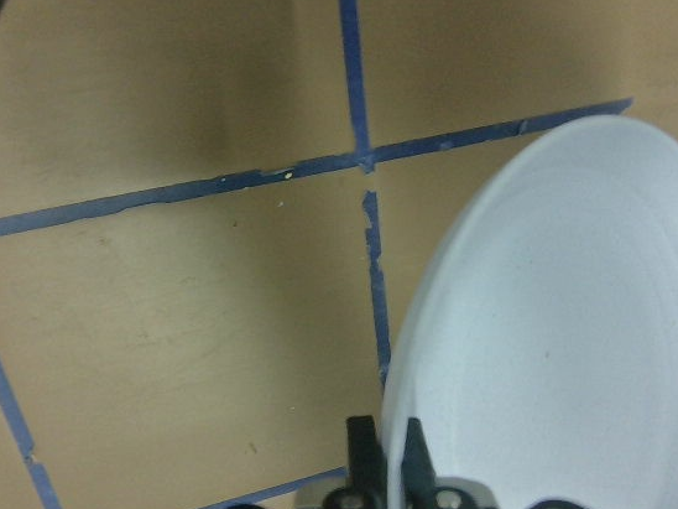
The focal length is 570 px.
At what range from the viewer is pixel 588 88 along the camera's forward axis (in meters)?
0.37

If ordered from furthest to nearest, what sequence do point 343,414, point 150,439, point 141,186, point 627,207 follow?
point 343,414 > point 150,439 > point 141,186 > point 627,207

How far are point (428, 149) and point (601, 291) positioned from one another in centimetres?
16.3

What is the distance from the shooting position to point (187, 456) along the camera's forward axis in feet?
1.32

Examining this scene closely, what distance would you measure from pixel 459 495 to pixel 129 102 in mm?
266

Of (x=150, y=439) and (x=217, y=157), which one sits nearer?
(x=217, y=157)

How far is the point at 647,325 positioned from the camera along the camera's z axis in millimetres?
233

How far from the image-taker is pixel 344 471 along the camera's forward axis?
0.44 m

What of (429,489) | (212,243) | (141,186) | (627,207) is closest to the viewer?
(429,489)

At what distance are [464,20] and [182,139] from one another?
17.6 cm

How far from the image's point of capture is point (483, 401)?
0.667ft

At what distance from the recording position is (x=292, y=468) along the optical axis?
42.9cm

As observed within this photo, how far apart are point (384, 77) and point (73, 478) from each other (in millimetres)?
330

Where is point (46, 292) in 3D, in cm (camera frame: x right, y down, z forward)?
(-17.0, 2.2, 33.3)

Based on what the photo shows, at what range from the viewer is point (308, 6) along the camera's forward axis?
308 millimetres

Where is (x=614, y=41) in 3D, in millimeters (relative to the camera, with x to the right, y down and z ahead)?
(173, -134, 357)

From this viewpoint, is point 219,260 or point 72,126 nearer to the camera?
point 72,126

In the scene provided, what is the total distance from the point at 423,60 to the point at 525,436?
0.22 metres

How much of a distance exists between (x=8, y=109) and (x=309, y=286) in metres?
0.20

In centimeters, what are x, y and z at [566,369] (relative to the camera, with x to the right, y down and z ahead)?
(8.7, 4.4, 22.1)

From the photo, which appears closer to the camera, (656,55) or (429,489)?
(429,489)

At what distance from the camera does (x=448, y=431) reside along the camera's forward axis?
0.20 m

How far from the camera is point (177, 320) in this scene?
36.0 cm
